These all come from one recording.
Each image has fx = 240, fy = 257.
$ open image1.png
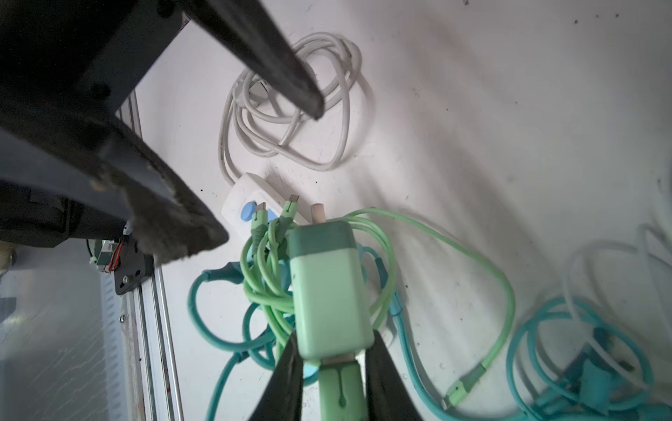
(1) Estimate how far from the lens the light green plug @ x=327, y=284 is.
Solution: around 0.084 m
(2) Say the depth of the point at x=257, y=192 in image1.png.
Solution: around 0.233 m
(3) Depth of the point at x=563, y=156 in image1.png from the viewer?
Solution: around 0.164 m
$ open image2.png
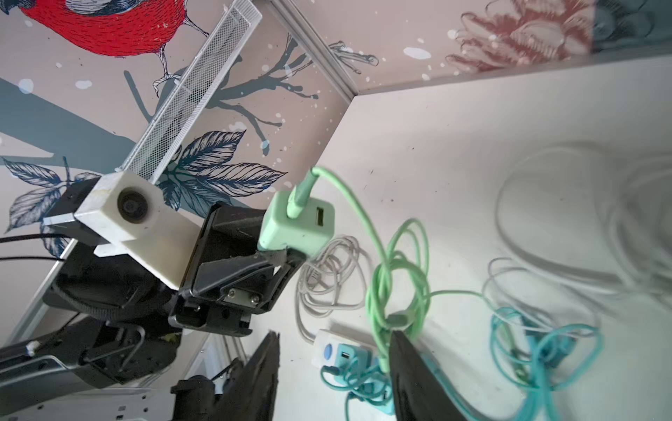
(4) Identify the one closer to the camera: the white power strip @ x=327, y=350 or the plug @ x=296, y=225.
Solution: the plug
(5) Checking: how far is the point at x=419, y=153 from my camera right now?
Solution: around 0.459 m
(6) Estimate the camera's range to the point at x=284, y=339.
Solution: around 0.490 m
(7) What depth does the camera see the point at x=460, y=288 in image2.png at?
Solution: around 0.314 m
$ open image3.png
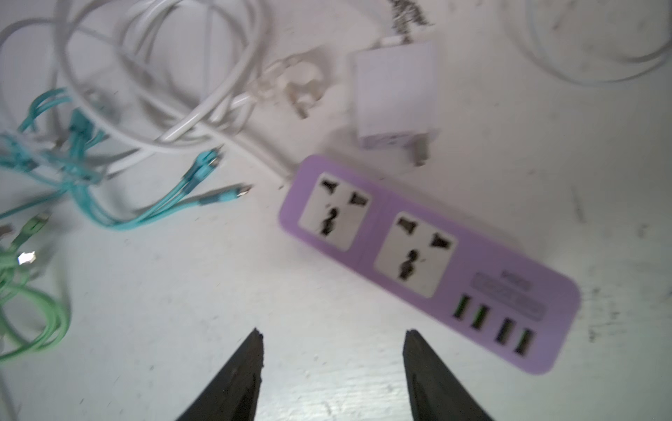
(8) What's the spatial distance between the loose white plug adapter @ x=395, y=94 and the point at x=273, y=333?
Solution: around 0.171 m
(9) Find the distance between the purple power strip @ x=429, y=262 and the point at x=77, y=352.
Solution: around 0.288 m
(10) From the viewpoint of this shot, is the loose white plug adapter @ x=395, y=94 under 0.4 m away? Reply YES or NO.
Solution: YES
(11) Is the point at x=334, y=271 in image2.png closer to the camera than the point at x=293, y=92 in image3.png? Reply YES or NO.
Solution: NO
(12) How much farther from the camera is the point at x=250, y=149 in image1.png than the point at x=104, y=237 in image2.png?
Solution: 0.139 m
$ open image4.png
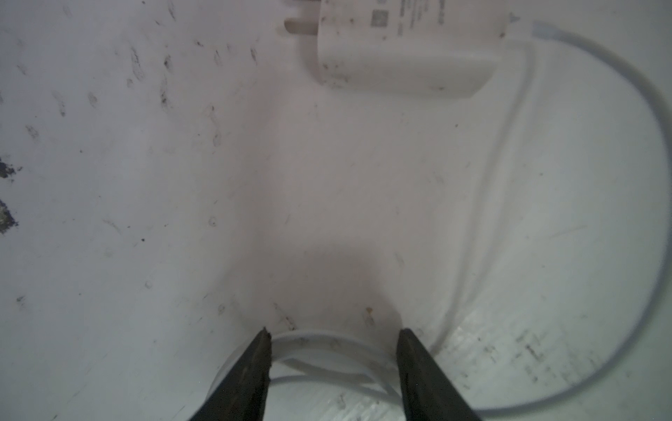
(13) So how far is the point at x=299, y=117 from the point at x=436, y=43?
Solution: around 0.056 m
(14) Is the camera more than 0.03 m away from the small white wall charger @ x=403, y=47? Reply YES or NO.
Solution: YES
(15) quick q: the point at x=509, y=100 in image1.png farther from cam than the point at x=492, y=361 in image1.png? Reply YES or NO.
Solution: YES
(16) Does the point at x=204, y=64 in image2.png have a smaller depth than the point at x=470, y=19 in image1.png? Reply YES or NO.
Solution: NO
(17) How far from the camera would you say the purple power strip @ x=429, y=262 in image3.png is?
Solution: around 0.127 m
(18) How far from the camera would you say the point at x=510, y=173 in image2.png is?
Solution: around 0.332 m
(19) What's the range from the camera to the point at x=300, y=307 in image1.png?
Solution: around 0.082 m
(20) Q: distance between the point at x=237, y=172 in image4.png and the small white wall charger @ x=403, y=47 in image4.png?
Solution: around 0.079 m
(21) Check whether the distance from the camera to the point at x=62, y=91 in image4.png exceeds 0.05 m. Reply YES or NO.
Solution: YES
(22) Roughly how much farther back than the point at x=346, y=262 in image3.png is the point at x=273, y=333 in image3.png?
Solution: around 0.034 m
